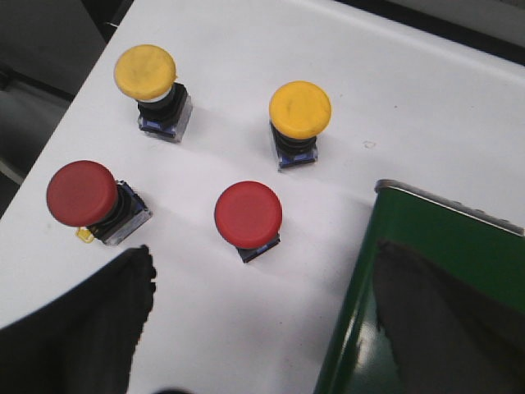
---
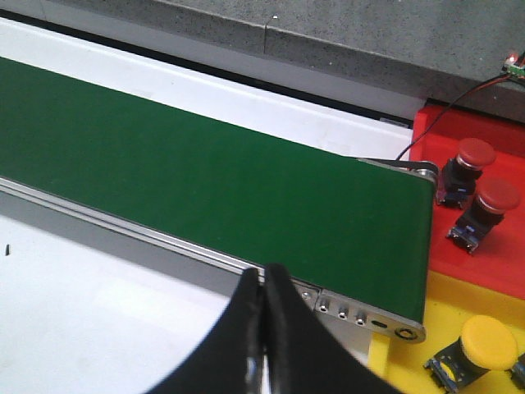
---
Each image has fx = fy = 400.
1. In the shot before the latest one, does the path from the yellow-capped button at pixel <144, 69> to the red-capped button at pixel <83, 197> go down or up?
Down.
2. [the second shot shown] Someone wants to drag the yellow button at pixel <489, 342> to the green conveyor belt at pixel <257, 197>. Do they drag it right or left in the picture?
Left.
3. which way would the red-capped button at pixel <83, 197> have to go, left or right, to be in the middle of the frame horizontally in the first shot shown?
Right.
